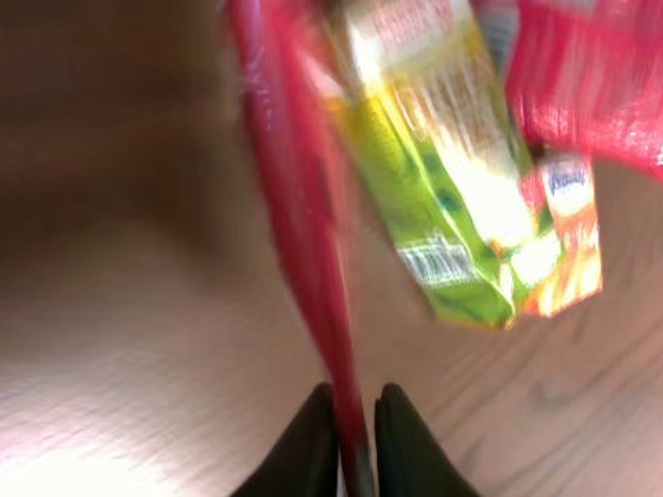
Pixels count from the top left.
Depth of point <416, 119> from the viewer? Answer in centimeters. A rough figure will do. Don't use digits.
Sixteen centimetres.
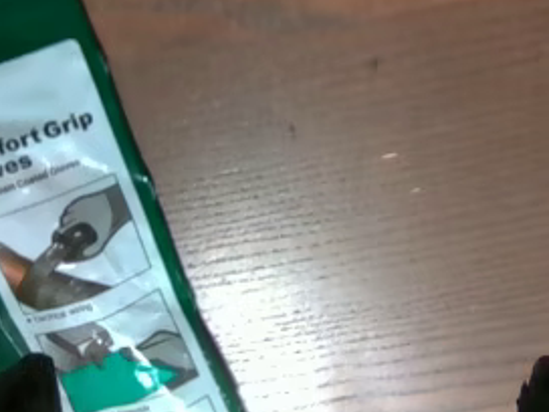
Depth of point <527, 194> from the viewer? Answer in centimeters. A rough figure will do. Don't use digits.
Twenty-six centimetres.
